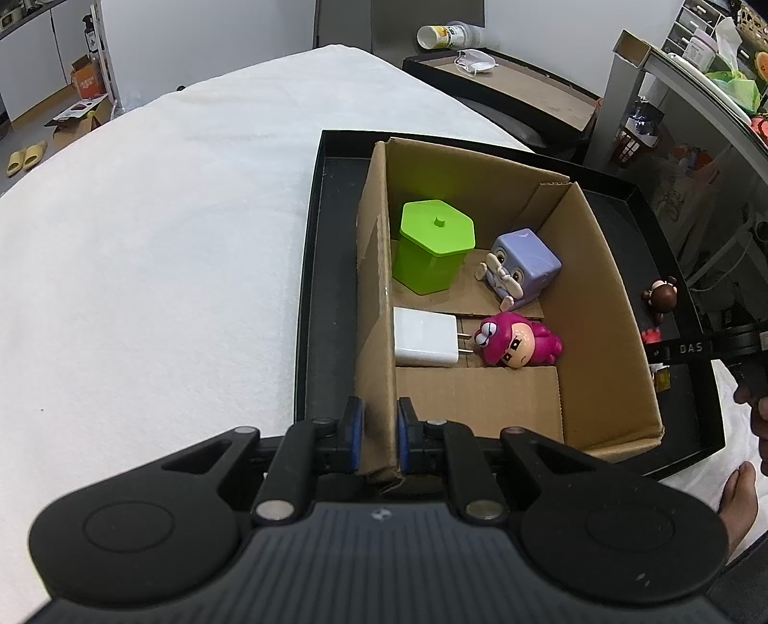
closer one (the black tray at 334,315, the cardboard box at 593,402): cardboard box
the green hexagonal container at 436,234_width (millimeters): 47
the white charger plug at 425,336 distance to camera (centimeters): 23.7
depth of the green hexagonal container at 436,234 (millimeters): 237
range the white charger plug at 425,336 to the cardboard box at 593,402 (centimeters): 12.8
